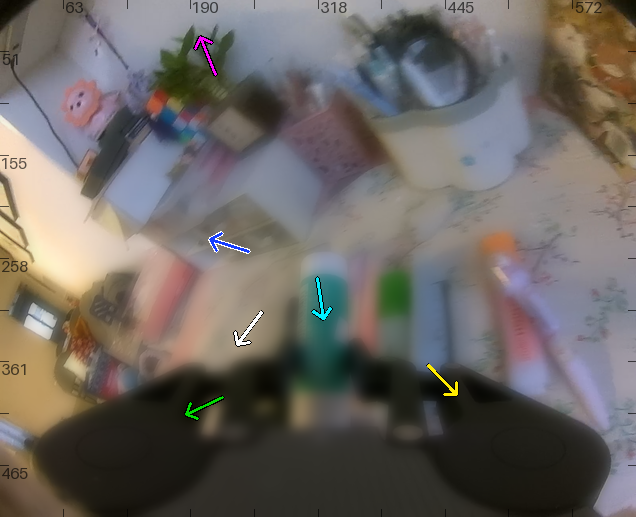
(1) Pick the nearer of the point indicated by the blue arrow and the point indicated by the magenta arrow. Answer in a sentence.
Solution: Looking at the point indicated by the blue arrow and the point indicated by the magenta arrow, what sits nearer the lens is the point indicated by the magenta arrow.
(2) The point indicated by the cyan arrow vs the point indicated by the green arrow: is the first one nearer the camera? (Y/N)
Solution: N
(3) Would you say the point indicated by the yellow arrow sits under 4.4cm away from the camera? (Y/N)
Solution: N
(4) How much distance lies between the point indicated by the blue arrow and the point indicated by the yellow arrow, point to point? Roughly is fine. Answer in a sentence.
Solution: The distance from the point indicated by the blue arrow to the point indicated by the yellow arrow is 37cm.
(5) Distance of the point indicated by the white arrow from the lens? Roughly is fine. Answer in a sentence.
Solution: The point indicated by the white arrow sits 32cm from the camera.
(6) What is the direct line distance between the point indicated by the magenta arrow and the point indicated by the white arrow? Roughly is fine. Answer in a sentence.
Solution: distance from the point indicated by the magenta arrow to the point indicated by the white arrow is roughly 37cm
